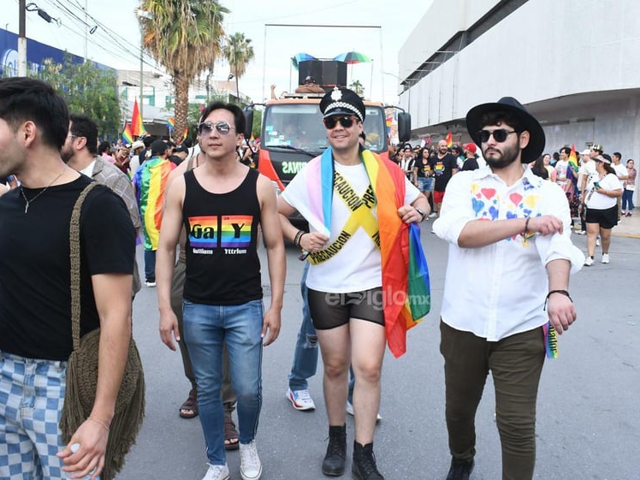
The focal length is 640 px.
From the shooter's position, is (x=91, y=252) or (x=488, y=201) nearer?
(x=91, y=252)

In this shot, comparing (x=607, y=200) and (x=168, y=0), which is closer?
(x=607, y=200)

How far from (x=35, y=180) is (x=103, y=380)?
670 mm

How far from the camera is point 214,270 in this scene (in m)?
3.30

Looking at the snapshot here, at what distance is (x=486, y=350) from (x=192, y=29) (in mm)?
26101

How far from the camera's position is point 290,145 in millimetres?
11220

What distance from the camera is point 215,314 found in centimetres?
331

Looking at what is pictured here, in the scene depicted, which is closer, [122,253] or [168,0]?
[122,253]

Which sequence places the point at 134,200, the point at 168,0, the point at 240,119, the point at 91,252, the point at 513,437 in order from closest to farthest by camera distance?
the point at 91,252, the point at 513,437, the point at 240,119, the point at 134,200, the point at 168,0

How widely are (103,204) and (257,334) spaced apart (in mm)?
1482

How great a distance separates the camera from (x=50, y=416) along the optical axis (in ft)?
6.72

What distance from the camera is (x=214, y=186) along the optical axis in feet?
11.0

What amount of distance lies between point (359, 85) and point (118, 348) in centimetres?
1605

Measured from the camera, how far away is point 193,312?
3.35 metres

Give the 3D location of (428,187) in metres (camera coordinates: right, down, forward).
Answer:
(2.86, -1.38, 17.04)

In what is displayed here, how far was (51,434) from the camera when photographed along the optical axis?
6.72 feet

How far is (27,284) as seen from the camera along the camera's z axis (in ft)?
6.76

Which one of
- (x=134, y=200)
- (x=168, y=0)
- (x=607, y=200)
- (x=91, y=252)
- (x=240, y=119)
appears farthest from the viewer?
(x=168, y=0)

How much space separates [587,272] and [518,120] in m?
7.43

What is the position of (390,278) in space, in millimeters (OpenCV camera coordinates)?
(384, 210, 3509)

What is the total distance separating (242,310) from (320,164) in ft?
3.09

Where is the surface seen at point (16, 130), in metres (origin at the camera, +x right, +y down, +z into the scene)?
(-0.94, -0.34, 2.00)

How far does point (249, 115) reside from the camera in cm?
1078
